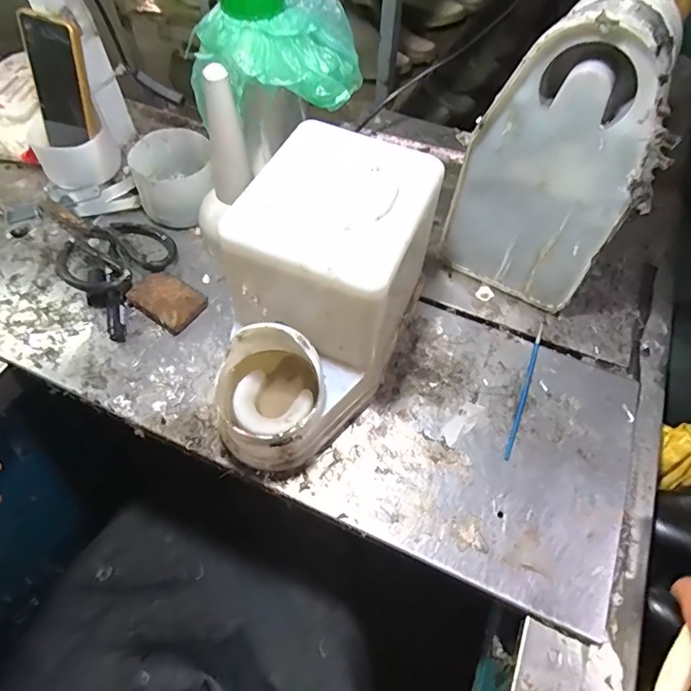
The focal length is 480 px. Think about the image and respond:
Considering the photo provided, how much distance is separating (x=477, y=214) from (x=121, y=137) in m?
0.488

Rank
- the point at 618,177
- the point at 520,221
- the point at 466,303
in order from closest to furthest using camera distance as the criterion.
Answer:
1. the point at 618,177
2. the point at 520,221
3. the point at 466,303

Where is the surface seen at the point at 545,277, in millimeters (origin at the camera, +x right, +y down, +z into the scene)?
(200, -68, 475)

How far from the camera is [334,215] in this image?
33.9cm

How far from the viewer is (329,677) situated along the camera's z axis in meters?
0.461

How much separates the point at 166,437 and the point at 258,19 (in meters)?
0.371

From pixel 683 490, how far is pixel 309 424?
1.241ft

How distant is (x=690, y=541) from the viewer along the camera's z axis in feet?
1.357

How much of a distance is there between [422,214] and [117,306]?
304 mm

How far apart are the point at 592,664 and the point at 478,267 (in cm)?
35.7

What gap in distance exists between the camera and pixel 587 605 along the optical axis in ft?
1.179

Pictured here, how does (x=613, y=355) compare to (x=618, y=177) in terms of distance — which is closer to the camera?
(x=618, y=177)

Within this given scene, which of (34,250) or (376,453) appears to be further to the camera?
(34,250)

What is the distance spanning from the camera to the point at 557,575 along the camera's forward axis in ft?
1.213

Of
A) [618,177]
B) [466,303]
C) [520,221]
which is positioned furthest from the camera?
[466,303]

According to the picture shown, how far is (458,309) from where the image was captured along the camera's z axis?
0.502 metres

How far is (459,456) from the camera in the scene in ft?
1.362

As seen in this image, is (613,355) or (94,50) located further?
(94,50)

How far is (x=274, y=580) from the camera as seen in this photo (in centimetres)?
55.1

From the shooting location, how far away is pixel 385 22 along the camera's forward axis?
713mm

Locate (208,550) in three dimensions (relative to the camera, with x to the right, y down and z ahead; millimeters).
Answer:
(-165, 248, 573)

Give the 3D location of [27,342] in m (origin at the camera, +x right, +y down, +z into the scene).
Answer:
(-0.310, -0.003, 0.463)

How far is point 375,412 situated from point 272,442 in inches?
4.44
